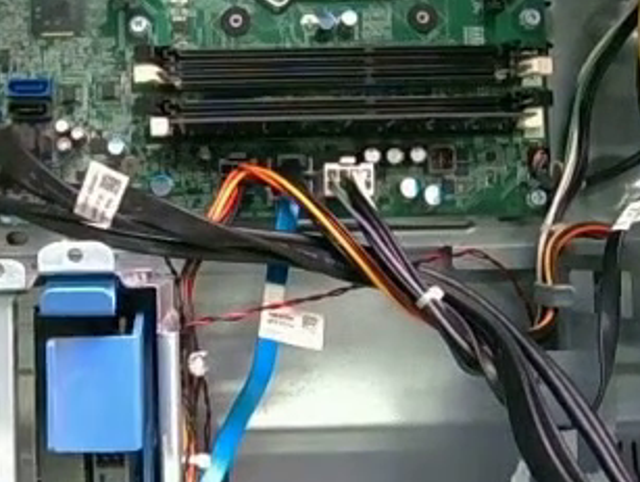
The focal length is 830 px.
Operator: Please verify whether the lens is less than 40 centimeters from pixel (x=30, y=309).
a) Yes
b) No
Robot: a
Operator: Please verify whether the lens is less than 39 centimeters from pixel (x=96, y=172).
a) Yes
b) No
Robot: a
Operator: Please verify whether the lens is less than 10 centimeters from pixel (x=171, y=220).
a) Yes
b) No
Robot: b
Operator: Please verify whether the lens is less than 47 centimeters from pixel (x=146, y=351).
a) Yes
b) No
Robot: a
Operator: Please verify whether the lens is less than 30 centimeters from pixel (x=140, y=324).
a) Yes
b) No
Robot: a
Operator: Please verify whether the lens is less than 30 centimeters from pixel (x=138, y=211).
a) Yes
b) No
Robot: a
